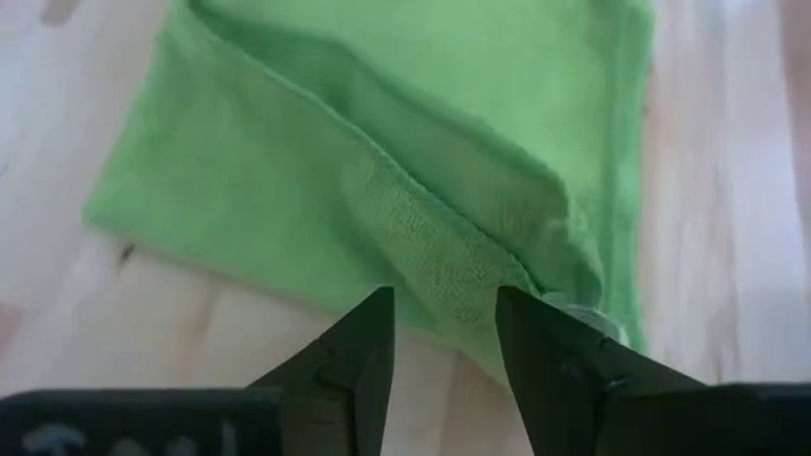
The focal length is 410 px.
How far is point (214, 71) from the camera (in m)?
0.15
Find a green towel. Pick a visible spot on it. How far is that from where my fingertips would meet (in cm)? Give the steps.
Where the fingertips would meet: pixel (446, 300), depth ~ 10.9 cm
Green towel: pixel (373, 143), depth ~ 15.2 cm
Forward = object depth - fingertip depth = 15.2 - 10.9 = 4.3 cm
Right of the fingertips ~ -2.3 cm
Down from the fingertips ~ -5.0 cm
Straight-line distance = sqrt(forward**2 + right**2 + down**2) = sqrt(4.3**2 + (-2.3)**2 + (-5.0)**2) = 7.0 cm
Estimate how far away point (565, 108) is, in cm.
19.4
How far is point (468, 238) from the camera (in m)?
0.14
